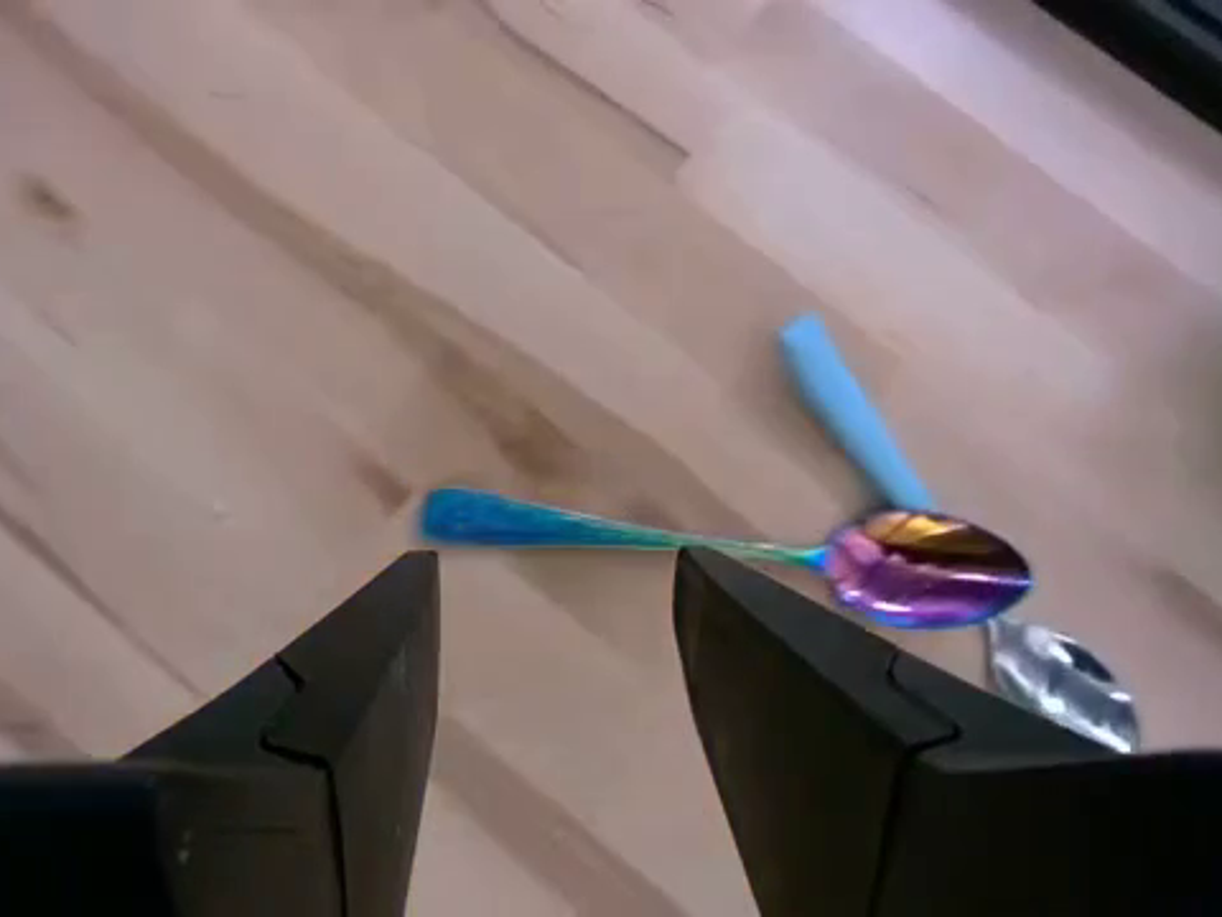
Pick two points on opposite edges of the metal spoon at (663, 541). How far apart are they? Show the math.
True span ≈ 19.1 cm
Endpoints: (424, 515), (1028, 583)
Span in the image = √((1028 − 424)² + (583 − 515)²) = 608 px
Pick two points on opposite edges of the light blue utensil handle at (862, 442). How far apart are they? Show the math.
True span ≈ 7.3 cm
Endpoints: (788, 323), (905, 509)
Span in the image = √((905 − 788)² + (509 − 323)²) = 220 px
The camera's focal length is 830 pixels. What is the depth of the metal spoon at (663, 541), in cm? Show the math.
Depth = focal length × true span / span in the image = 830 × 19.1 / 608 = 26.1 cm
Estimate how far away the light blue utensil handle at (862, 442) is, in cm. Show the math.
Depth = focal length × true span / span in the image = 830 × 7.3 / 220 = 27.5 cm
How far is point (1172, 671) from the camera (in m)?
0.28
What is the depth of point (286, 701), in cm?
6.6
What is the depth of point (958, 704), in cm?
6.5
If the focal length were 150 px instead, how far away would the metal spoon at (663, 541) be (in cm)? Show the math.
Depth = focal length × true span / span in the image = 150 × 19.1 / 608 = 4.7 cm
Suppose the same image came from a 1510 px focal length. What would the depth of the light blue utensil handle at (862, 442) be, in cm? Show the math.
Depth = focal length × true span / span in the image = 1510 × 7.3 / 220 = 50.1 cm
